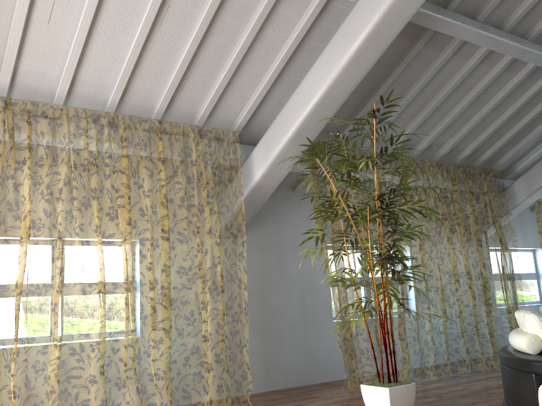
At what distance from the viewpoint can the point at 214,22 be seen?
435cm

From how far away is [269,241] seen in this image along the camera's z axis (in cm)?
636

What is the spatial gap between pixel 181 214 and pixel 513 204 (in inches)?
234

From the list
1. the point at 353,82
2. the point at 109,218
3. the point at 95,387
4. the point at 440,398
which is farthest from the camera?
the point at 109,218

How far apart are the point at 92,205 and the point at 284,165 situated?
7028 millimetres

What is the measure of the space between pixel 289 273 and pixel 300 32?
2.89 m

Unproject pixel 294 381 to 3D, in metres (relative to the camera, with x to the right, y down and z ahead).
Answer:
(0.26, 1.99, 6.21)

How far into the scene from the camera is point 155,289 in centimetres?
1032

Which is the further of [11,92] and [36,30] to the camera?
[11,92]

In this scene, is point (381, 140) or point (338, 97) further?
point (381, 140)

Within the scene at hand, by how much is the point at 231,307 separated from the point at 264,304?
4.20 metres

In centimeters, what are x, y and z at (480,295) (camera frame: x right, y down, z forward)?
(410, 181, 1098)

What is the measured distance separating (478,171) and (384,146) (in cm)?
516

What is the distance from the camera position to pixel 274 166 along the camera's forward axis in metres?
5.20

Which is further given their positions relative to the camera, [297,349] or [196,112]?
[297,349]

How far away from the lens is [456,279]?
14.0 metres

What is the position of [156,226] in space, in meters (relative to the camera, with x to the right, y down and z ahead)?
(-2.03, 0.42, 9.77)

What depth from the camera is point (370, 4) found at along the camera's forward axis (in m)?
4.13

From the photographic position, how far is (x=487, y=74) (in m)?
6.05

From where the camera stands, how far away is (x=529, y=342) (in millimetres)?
3555

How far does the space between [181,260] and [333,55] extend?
22.7ft

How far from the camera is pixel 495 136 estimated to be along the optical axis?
284 inches

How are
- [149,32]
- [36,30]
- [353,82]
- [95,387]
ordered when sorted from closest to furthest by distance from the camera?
[36,30] < [149,32] < [353,82] < [95,387]
